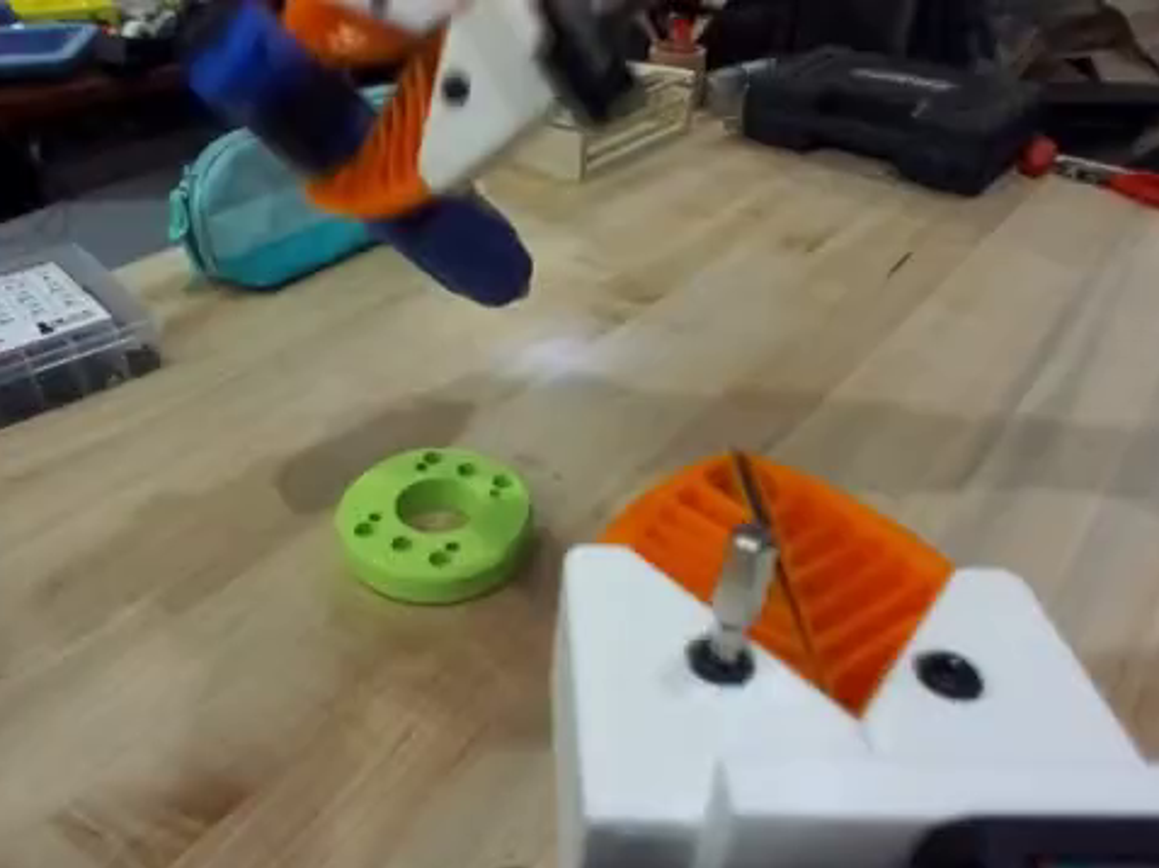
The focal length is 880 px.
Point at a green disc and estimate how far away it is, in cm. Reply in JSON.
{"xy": [435, 517], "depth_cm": 42.4}
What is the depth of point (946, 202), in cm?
74.9
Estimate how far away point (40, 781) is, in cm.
31.5
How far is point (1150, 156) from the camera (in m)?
0.829
